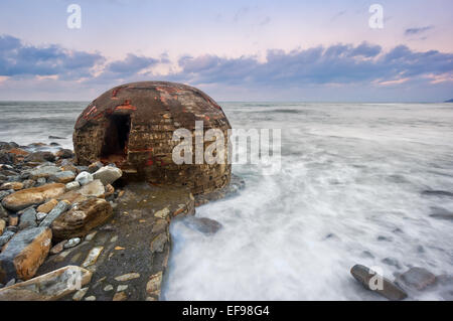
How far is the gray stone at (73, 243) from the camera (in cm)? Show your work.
Edges: (64, 247), (81, 238)
Actual span ≈ 19.4 cm
Span in the image = √((81 − 64)² + (247 − 238)²) = 19 px
Focal length ≈ 220 px
Distance from the camera = focal length × actual span ÷ span in the image = 220 × 19.4 ÷ 19 = 224.6 cm
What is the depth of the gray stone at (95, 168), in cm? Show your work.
Edges: (88, 171), (101, 162)
Actual span ≈ 24.3 cm
Span in the image = √((101 − 88)² + (171 − 162)²) = 16 px
Distance from the camera = focal length × actual span ÷ span in the image = 220 × 24.3 ÷ 16 = 334.1 cm
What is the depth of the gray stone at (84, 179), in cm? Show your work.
Edges: (76, 181), (91, 173)
Actual span ≈ 23.6 cm
Span in the image = √((91 − 76)² + (181 − 173)²) = 17 px
Distance from the camera = focal length × actual span ÷ span in the image = 220 × 23.6 ÷ 17 = 305.4 cm
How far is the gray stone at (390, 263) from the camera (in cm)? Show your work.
Edges: (381, 260), (400, 266)
Actual span ≈ 26.3 cm
Span in the image = √((400 − 381)² + (266 − 260)²) = 20 px
Distance from the camera = focal length × actual span ÷ span in the image = 220 × 26.3 ÷ 20 = 289.3 cm
